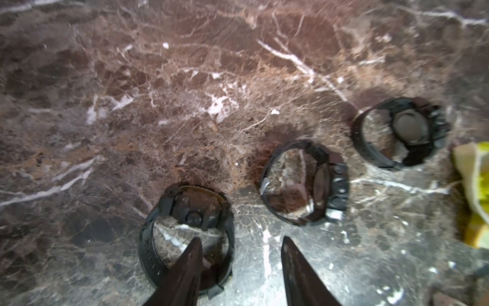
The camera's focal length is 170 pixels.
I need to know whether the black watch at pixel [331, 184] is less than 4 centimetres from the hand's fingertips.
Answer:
Nope
